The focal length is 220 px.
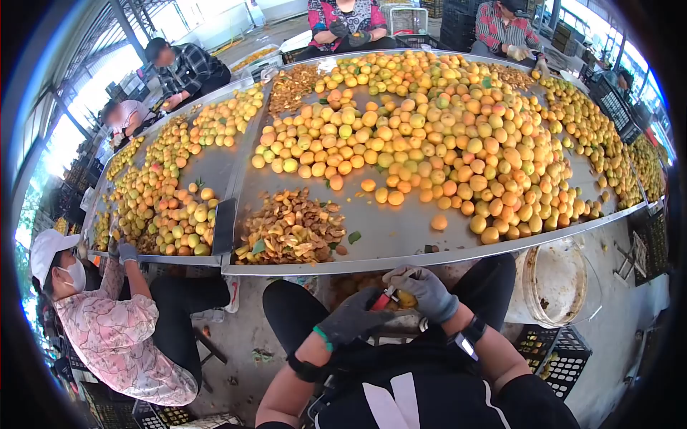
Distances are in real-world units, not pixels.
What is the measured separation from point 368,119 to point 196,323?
3.856 feet

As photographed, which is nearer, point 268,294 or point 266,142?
point 268,294

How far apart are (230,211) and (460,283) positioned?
2.301 ft

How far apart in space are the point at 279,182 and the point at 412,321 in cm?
71.6

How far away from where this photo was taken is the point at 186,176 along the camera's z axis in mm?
732

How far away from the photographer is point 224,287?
2.639 ft

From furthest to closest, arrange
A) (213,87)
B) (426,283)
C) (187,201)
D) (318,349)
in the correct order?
(213,87) → (187,201) → (426,283) → (318,349)

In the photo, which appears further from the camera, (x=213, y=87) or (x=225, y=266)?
(x=213, y=87)

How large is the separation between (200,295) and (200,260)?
29.8 centimetres

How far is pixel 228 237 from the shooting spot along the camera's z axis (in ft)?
1.718

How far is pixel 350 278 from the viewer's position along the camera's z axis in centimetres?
67.9

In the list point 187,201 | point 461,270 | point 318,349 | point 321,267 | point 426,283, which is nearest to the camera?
point 318,349

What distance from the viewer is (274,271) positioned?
1.568 ft

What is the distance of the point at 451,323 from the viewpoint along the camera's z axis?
1.044 feet

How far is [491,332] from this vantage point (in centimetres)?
28.5

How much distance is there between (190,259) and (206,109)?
749 mm

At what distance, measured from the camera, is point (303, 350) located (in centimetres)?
30.8

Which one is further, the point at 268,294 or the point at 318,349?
the point at 268,294

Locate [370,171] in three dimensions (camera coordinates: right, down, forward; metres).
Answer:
(0.066, -0.125, 0.634)

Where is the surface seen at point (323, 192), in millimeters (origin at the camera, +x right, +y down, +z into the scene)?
(-68, -63, 628)

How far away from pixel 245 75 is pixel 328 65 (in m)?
0.857

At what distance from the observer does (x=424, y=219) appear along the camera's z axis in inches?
21.69

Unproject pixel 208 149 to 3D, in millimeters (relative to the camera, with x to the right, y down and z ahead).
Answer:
(-599, -280, 781)
